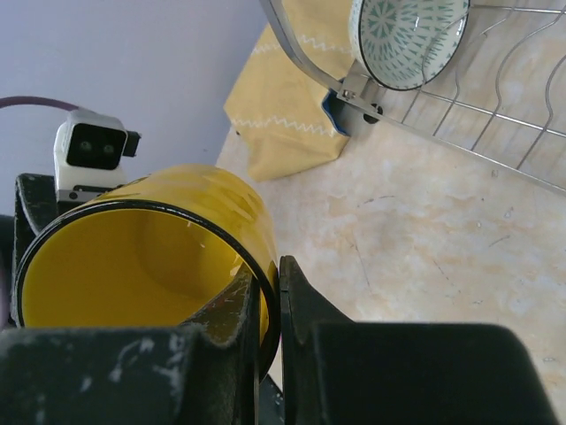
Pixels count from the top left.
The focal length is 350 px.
**Compute the depth of point (x=564, y=345) in camera coordinates.**
roughly 25.1 cm

**Kindly provide the distance between point (x=534, y=237) and point (x=394, y=73).**
roughly 19.3 cm

**How much farther off is point (x=57, y=200) than point (x=191, y=257)?**
roughly 5.5 cm

**What's nearer the camera in this picture, point (x=324, y=232) or point (x=534, y=237)?**
point (x=534, y=237)

**Along the camera's optical axis, how much farther is point (x=36, y=51) than point (x=394, y=73)?**
roughly 17.6 cm

